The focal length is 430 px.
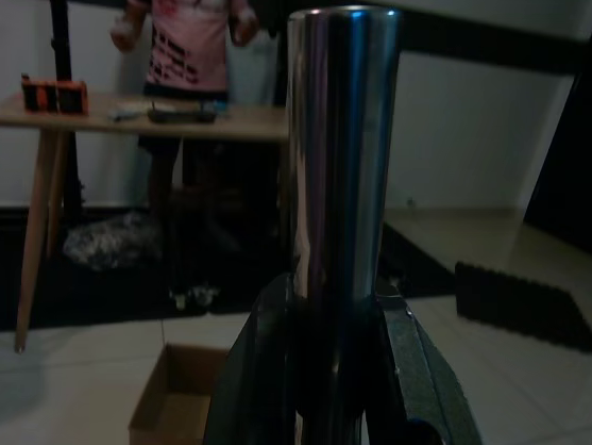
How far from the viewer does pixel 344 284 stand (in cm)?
7.6

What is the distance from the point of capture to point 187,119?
1193 millimetres

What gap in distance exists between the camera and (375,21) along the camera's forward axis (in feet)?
0.208

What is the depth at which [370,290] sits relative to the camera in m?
0.076

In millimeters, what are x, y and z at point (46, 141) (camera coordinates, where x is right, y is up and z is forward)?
(-684, 222, 1174)

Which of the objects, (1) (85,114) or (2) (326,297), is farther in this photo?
(1) (85,114)

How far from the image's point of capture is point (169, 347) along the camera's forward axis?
109.4 cm

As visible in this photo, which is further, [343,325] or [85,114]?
[85,114]

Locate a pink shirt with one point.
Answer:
(188, 32)

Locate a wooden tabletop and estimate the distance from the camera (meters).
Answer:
(111, 124), 1.104 meters

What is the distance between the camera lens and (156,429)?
3.304 ft

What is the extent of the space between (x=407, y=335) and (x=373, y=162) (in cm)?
3.1

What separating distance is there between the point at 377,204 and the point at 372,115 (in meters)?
0.015

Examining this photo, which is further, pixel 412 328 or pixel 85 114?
pixel 85 114

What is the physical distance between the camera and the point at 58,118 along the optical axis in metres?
1.086

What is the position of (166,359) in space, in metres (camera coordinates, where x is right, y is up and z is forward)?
(-0.331, -0.348, 1.083)

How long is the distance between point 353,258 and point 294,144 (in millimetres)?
22

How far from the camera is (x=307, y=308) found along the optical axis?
3.14 inches
